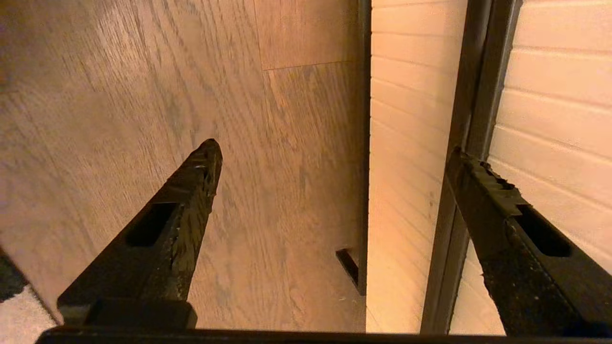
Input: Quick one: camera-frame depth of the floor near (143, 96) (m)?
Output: It's 0.349 metres away.
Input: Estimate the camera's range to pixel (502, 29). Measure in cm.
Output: That's 15.2 centimetres.
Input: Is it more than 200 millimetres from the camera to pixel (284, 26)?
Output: Yes.
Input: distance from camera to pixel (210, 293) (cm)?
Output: It's about 49.4 centimetres away.
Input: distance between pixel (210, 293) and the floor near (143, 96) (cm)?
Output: Around 31.7 centimetres.
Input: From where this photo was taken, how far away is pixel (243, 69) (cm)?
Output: That's 37.4 centimetres.
